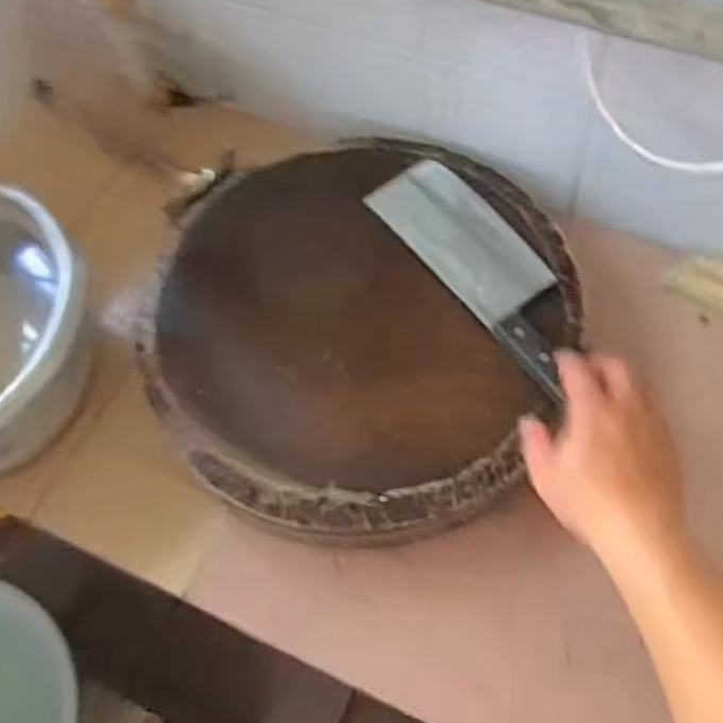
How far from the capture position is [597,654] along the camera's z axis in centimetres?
56.0

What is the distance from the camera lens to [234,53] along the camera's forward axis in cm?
72.7

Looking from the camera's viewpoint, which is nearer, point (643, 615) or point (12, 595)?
point (643, 615)

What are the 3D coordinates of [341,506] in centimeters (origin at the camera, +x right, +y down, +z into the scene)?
(-1.4, 10.7, 58.2)

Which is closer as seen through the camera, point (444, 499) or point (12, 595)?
point (444, 499)

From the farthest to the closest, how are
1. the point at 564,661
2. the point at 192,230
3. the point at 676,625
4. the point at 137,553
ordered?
the point at 192,230, the point at 137,553, the point at 564,661, the point at 676,625

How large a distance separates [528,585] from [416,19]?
47.0 centimetres

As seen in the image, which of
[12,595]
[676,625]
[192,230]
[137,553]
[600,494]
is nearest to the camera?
[676,625]

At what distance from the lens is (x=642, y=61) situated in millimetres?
611

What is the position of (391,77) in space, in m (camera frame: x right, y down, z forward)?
(0.028, -0.258, 0.706)

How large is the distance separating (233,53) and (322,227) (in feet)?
0.626

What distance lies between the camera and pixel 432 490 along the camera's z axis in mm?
577

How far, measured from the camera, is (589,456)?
487mm

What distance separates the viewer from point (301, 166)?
718mm

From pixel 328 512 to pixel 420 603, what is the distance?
0.341 feet

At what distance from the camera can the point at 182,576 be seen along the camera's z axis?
0.632 meters

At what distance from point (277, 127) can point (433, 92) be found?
16.0cm

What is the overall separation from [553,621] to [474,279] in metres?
0.274

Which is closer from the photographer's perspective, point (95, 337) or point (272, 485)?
point (272, 485)

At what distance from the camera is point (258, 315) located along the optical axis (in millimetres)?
678

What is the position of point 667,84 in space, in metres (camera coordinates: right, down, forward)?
(0.246, -0.222, 0.613)

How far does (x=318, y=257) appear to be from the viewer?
0.688 m
